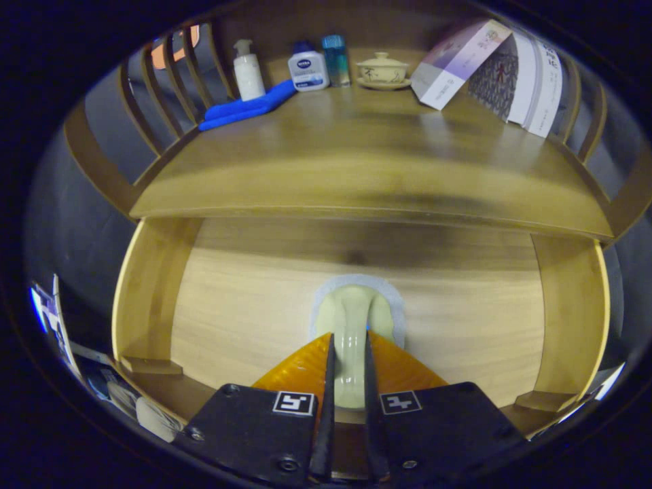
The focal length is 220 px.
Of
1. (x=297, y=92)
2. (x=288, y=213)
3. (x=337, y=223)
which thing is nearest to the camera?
(x=288, y=213)

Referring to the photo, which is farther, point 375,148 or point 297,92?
point 297,92

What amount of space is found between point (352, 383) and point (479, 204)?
151mm

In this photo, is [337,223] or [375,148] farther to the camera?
[337,223]

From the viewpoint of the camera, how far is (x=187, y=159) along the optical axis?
0.230 m

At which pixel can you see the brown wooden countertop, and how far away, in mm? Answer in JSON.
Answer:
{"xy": [360, 156], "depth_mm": 156}

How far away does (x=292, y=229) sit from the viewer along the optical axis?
283 millimetres

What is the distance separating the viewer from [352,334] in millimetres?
126

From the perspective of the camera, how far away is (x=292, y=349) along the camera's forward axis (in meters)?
0.201

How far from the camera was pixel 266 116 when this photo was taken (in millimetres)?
253

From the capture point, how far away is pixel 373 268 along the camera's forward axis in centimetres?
23.3

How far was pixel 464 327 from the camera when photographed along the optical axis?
177 millimetres

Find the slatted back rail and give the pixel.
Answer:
(164, 87)

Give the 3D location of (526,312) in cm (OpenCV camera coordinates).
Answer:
(23.2, 9.3, 16.2)

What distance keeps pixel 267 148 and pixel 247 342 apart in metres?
0.236

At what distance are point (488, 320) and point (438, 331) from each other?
0.206 ft

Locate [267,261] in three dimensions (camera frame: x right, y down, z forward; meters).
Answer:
(-0.072, 0.024, 0.263)

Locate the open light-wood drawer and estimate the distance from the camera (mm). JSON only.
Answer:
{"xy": [251, 312], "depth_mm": 231}

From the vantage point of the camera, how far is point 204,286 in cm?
26.1

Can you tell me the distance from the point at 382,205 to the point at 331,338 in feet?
0.328
